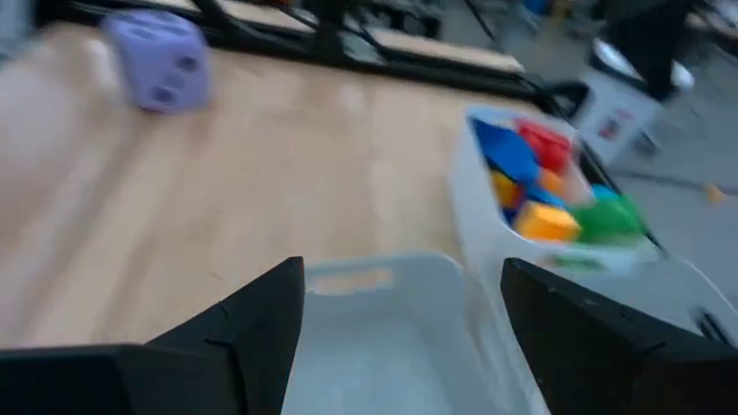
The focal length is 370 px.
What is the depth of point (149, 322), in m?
0.257
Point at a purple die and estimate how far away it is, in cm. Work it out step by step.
Position in the image: (159, 45)
Opposite edges: (122, 74), (204, 41)
Span in pixels = sqrt((204 - 122)**2 + (74 - 41)**2) = 88 px
True span ~ 9.0 cm
Depth = focal length * true span / span in pixels = 370 * 9.0 / 88 = 37.8 cm
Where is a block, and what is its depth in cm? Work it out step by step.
Position in the image: (544, 223)
Opposite edges: (543, 240), (552, 207)
Span in pixels = sqrt((552 - 543)**2 + (240 - 207)**2) = 34 px
True span ~ 2.6 cm
Depth = focal length * true span / span in pixels = 370 * 2.6 / 34 = 28.3 cm
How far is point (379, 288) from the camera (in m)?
0.296
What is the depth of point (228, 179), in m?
0.365
